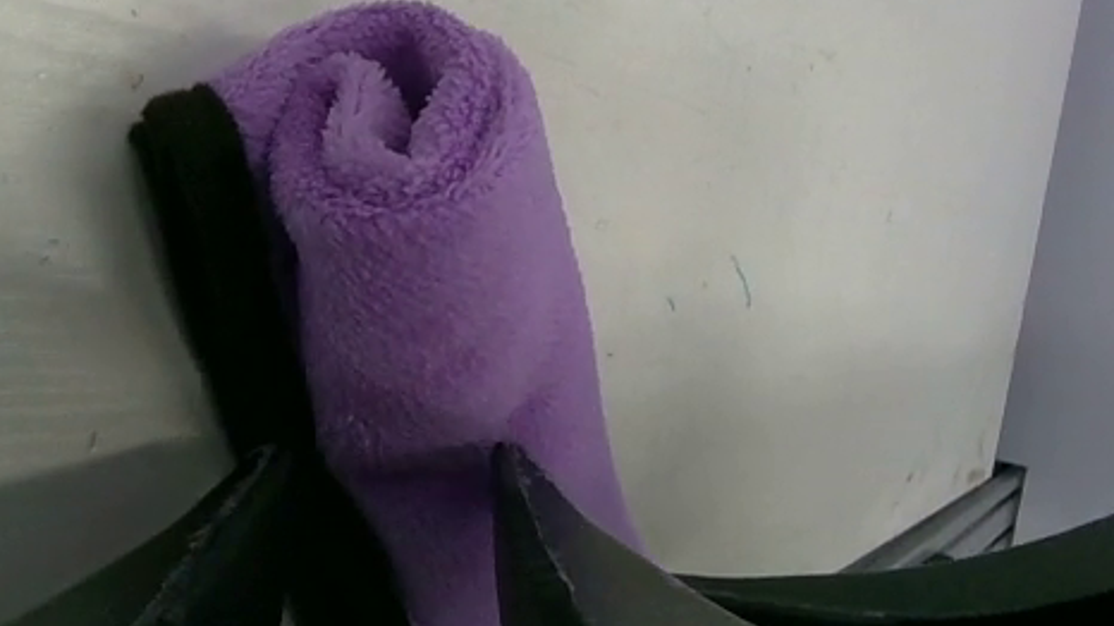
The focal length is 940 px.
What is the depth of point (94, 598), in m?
0.086
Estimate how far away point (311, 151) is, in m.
0.129
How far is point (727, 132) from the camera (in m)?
0.279
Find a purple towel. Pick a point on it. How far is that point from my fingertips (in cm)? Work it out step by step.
Where the fingertips would meet: at (394, 458), depth ~ 14.8 cm
Purple towel: at (390, 123), depth ~ 13.2 cm
Ahead = object depth - fingertip depth = 13.2 - 14.8 = -1.6 cm
Right of the fingertips ~ 0.0 cm
Down from the fingertips ~ -5.0 cm
Straight-line distance = sqrt(ahead**2 + right**2 + down**2) = sqrt((-1.6)**2 + 0.0**2 + (-5.0)**2) = 5.2 cm
